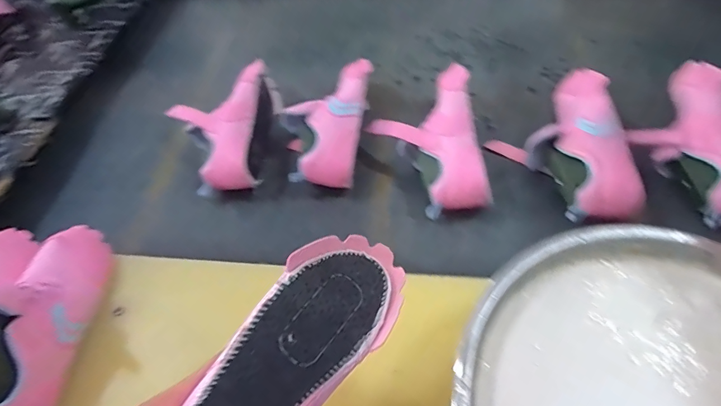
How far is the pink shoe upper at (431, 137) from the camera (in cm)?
61.0
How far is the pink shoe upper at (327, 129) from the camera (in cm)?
66.4
